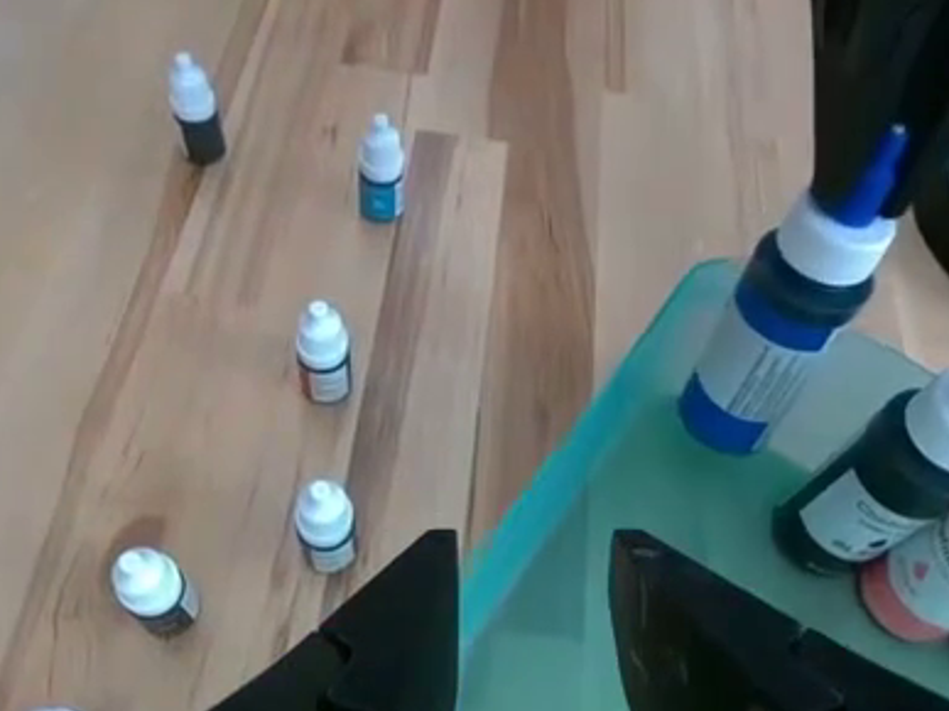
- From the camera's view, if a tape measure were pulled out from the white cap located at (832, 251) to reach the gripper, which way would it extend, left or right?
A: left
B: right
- A
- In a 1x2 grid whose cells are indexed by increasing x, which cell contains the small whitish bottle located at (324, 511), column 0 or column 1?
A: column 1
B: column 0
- B
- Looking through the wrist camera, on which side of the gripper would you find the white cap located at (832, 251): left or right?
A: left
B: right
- B
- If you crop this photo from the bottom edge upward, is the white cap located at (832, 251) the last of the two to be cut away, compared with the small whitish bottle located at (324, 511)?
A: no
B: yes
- B
